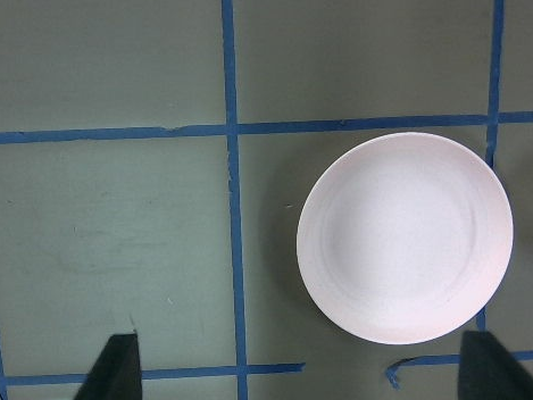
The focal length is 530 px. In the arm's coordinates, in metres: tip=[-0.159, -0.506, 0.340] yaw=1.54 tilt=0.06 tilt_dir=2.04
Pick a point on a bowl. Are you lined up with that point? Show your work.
Bowl: pixel (406, 228)
Spot straight below the gripper: (262, 193)
Gap right in the picture ≈ 0.134 m
Gap up in the picture ≈ -0.037 m
Picture right, in the arm's axes = (cos(yaw), sin(yaw)) = (cos(1.54), sin(1.54)) = (0.031, 1.000)
Picture up, in the arm's axes = (-sin(yaw), cos(yaw)) = (-1.000, 0.031)
Move = gap right × picture right + gap up × picture up = 0.134 × (0.031, 1.000) + (-0.037) × (-1.000, 0.031) = (0.041, 0.133) m
New position = tip + move = (-0.159, -0.506) + (0.041, 0.133) = (-0.118, -0.373) m
Distance to move = √(0.041² + 0.133²) = 0.139 m
Lined up (within 0.02 m)? 0.139 ≥ 0.02, so no
